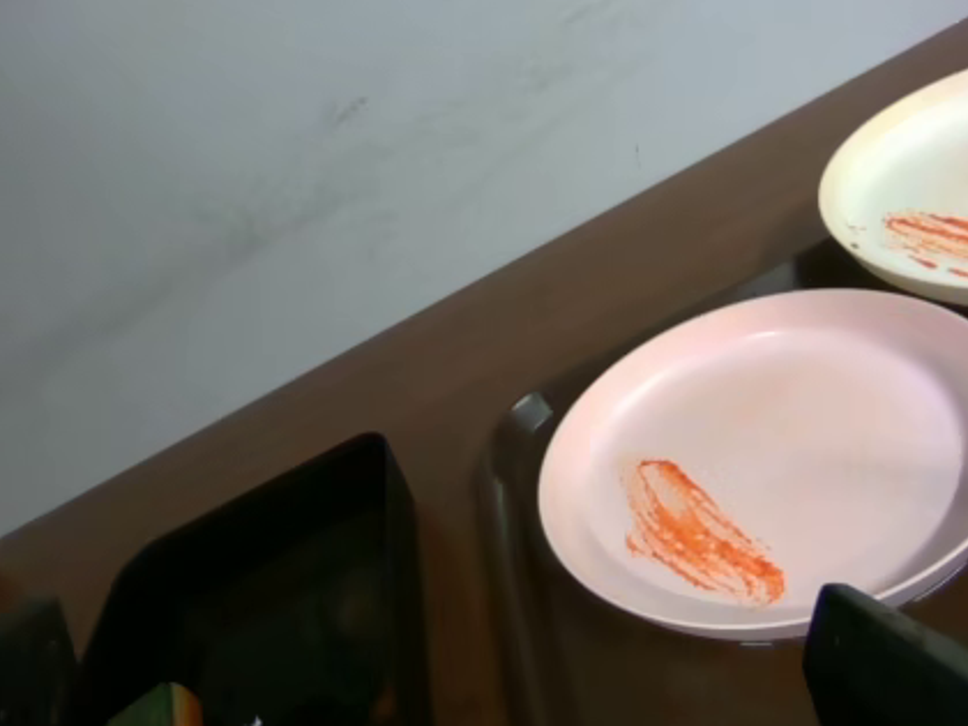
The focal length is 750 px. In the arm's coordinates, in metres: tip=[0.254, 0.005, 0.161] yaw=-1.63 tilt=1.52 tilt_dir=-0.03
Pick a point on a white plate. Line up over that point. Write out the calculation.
White plate: at (828, 399)
Where the gripper would land: below the image
Offset right in the image ≈ 0.103 m
Offset up in the image ≈ 0.209 m
Image right, in the arm's axes = (cos(yaw), sin(yaw)) = (cos(-1.63), sin(-1.63)) = (-0.059, -0.998)
Image up, in the arm's axes = (-sin(yaw), cos(yaw)) = (0.998, -0.059)
Move = offset right × image right + offset up × image up = 0.103 × (-0.059, -0.998) + 0.209 × (0.998, -0.059) = (0.203, -0.115) m
Goal = tip + move = (0.254, 0.005) + (0.203, -0.115) = (0.457, -0.110) m
Length of the move = √(0.203² + (-0.115)²) = 0.233 m
Lined up already (within 0.02 m)? 0.233 ≥ 0.02, so no
